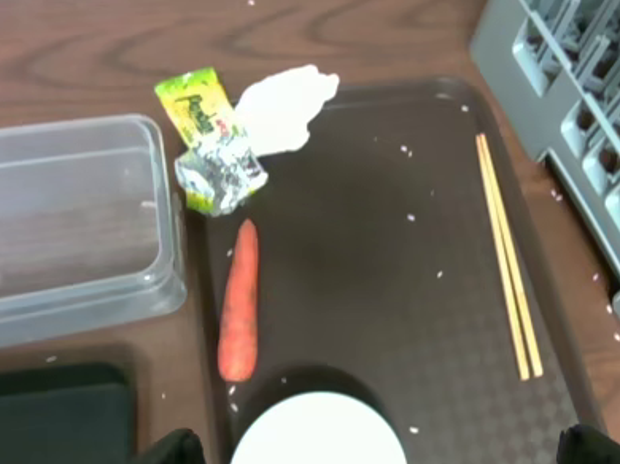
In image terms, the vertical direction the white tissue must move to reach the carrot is down.
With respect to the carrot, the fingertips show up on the right side of the frame.
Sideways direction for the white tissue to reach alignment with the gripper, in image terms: right.
